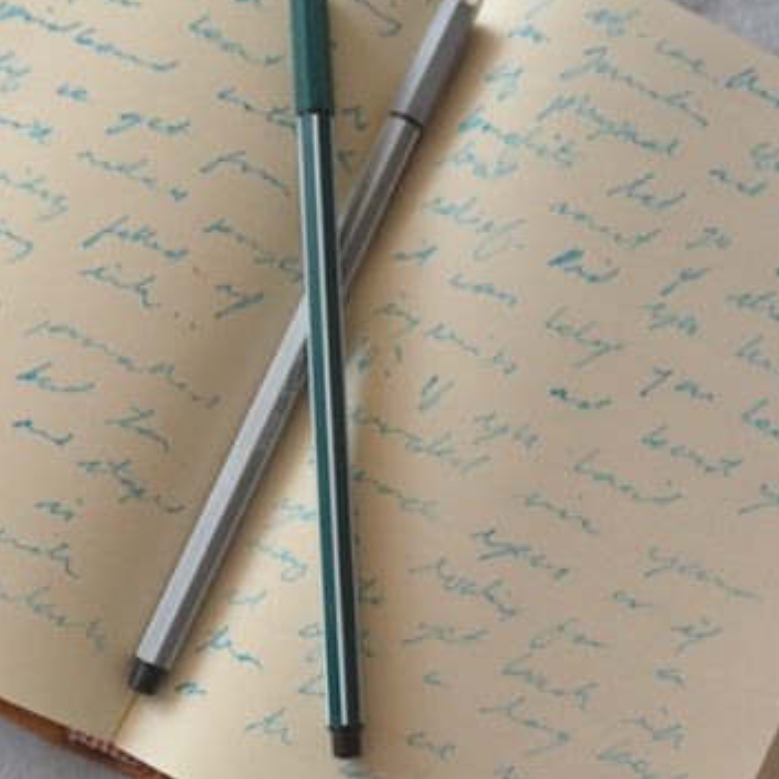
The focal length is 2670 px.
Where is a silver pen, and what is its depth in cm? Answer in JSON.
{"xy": [291, 355], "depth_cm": 57.0}
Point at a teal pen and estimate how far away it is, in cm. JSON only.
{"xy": [324, 355], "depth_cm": 56.1}
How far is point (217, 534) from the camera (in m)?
0.565
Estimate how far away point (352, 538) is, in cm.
56.5
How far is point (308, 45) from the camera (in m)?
0.570
